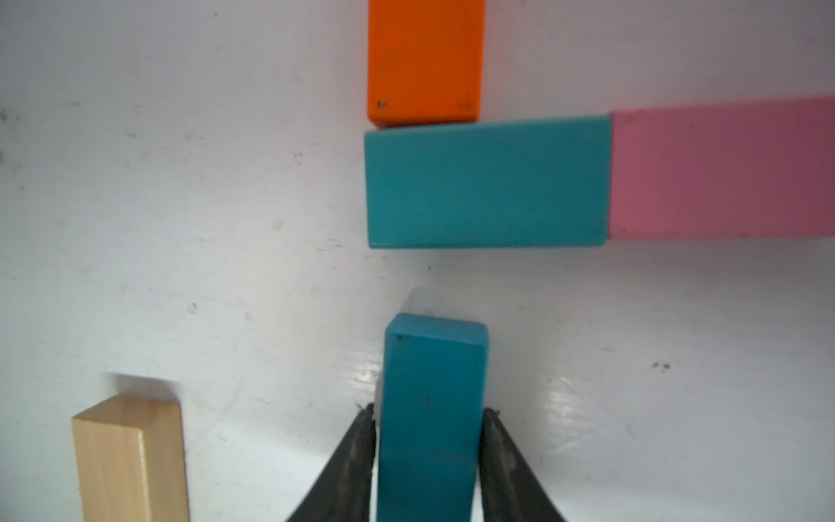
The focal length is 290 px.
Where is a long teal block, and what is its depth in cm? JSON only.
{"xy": [509, 183], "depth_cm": 7.1}
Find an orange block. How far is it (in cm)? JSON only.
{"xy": [424, 35], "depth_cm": 6.9}
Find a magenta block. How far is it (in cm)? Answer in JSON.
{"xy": [720, 171], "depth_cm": 6.5}
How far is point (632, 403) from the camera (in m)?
0.087
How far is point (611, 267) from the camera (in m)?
0.083
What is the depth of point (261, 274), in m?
0.096
